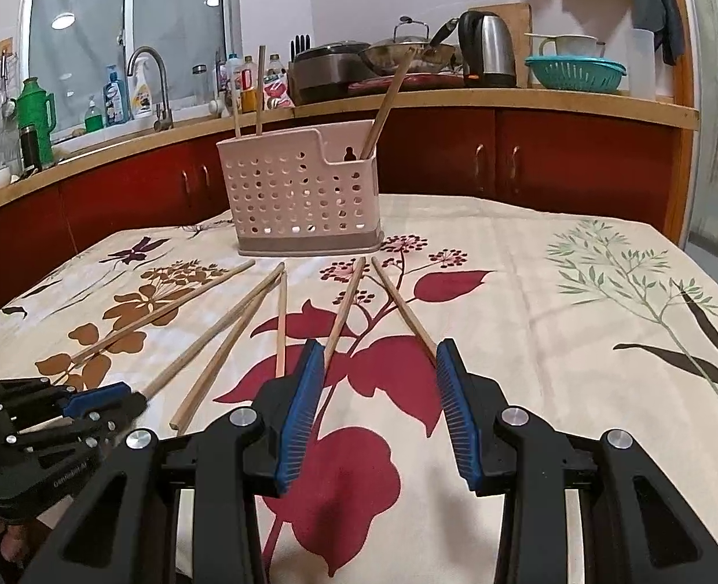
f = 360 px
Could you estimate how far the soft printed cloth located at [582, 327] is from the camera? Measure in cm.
24.1 cm.
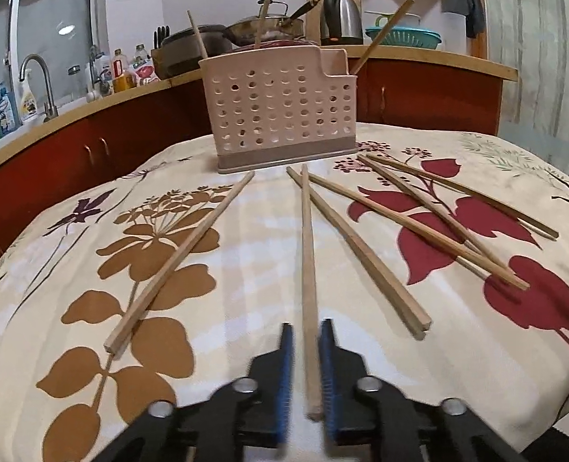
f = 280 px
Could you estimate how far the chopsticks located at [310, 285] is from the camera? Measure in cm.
15.0 cm.
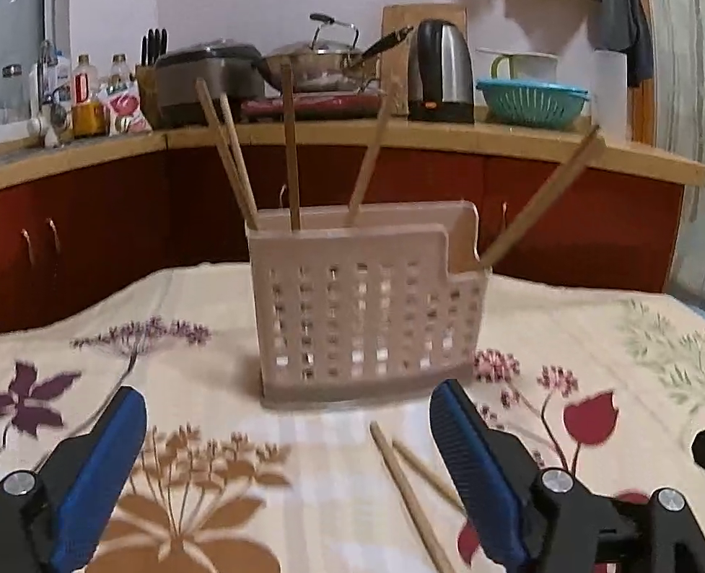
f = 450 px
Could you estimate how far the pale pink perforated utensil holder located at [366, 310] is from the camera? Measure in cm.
31.6 cm.
